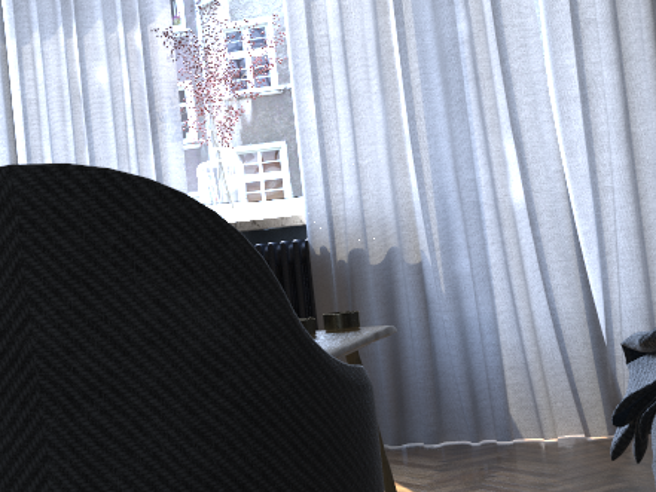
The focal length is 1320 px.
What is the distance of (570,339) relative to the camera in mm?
4415

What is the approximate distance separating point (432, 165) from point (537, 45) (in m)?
0.54

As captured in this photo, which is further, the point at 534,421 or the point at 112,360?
the point at 534,421

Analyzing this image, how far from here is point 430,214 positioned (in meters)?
4.54

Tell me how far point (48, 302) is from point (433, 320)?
3.46m

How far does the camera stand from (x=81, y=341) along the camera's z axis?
1197 mm

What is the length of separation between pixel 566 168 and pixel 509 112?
0.27m

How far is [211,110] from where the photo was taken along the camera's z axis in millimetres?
4916

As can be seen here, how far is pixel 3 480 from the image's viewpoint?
1.21 meters

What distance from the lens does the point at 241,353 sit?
4.16ft

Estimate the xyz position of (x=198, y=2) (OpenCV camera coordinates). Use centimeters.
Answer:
(-47, -88, 472)

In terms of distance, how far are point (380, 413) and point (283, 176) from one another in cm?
103

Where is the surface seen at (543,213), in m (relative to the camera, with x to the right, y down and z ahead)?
(0.71, -0.11, 4.43)

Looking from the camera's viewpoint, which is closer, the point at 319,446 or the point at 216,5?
the point at 319,446

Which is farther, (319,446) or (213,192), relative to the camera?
(213,192)

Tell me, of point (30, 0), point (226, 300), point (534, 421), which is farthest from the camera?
point (30, 0)

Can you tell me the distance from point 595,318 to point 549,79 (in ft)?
2.68

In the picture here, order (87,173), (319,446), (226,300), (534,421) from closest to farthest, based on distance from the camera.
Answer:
(87,173) < (226,300) < (319,446) < (534,421)

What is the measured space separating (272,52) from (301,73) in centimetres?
47

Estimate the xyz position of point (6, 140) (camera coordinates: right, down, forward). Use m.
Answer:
(-1.23, -0.40, 4.96)

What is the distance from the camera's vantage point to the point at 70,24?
4.83m

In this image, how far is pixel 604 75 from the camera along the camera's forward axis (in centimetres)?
446

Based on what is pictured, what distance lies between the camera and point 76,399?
3.95ft
